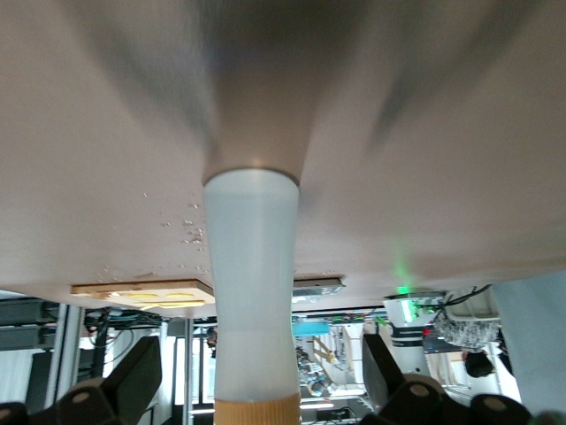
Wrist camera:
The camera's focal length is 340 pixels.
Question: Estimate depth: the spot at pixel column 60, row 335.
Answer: It's 30.7 inches away.

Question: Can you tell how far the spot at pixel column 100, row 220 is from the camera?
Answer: 12.2 inches or so.

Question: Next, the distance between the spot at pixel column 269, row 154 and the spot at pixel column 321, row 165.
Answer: Approximately 1.5 inches.

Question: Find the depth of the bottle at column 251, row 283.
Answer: Estimated at 8.2 inches.

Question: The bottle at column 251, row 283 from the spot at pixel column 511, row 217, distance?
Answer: They're about 12.6 inches apart.

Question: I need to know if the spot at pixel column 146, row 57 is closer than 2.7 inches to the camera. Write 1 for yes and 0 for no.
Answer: 0

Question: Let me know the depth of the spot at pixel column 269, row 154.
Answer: Close to 8.4 inches.

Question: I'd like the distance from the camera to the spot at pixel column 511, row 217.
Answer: Roughly 14.8 inches.

